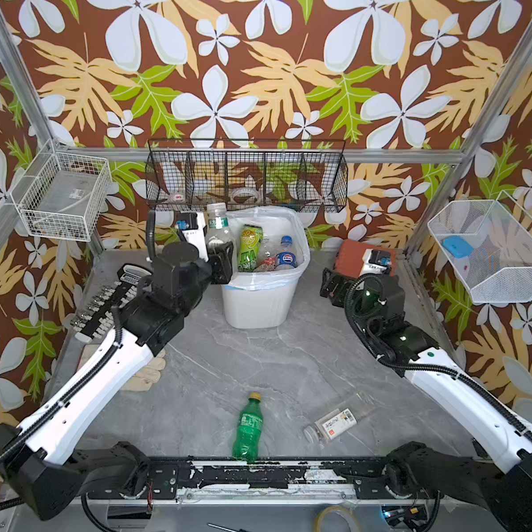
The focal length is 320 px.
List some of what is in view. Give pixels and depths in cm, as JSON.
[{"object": "white wire basket", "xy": [61, 196], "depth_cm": 86.3}, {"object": "clear tape roll", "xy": [240, 195], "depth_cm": 99.8}, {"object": "black base rail", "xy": [401, 477], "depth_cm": 66.2}]
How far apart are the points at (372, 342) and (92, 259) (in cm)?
104.6
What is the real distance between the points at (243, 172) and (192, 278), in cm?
57.4
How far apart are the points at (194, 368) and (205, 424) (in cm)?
15.9
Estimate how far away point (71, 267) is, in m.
1.077
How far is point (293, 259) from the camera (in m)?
0.872
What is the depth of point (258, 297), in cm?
88.1
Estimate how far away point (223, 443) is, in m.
0.816
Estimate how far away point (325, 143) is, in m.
0.935
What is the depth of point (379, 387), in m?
0.905
